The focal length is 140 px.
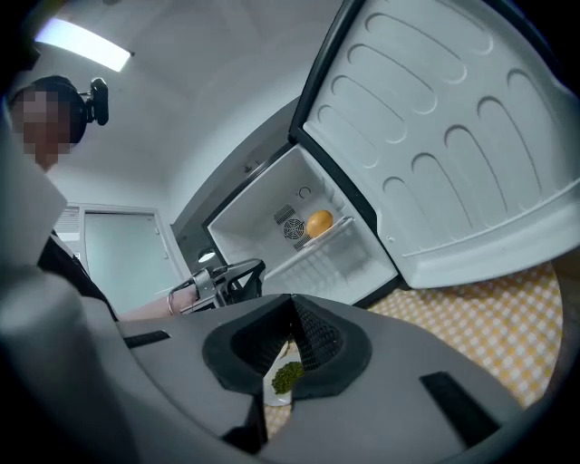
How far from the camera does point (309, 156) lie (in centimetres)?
32.0

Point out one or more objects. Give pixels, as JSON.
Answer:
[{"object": "ceiling strip light", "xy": [83, 43]}]

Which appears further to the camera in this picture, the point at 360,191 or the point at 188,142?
the point at 188,142

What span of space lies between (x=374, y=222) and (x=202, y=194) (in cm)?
179.7

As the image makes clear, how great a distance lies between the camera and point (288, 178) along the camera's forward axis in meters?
0.439

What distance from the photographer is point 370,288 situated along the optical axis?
1.000ft

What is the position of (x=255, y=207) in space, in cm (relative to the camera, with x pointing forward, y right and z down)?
(47.6, -12.6, -7.5)

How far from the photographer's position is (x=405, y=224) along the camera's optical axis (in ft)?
0.619

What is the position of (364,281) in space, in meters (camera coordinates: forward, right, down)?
(0.348, 0.211, 0.149)

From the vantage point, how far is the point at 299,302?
92 millimetres

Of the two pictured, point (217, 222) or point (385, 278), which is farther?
point (217, 222)

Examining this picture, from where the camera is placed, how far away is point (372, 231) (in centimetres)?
28.9

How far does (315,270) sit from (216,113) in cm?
208.1

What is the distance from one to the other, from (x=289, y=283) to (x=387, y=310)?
0.391 meters

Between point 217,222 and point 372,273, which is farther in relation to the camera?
point 217,222

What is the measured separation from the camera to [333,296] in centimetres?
38.8

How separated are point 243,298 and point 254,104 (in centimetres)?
180.6

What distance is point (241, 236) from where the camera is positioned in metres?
0.522
